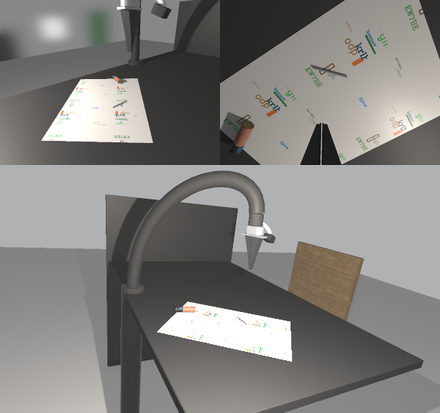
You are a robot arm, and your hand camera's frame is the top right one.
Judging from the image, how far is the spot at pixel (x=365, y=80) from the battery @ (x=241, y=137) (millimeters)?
247 mm
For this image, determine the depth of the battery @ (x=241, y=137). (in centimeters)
The battery @ (x=241, y=137) sits about 32 cm away.
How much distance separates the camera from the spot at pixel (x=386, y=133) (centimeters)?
Somewhere near 37 cm.
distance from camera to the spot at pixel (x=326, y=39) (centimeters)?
Approximately 28 cm.
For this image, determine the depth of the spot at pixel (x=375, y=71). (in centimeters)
That's 31 cm.
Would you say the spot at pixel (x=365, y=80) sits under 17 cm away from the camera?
nope
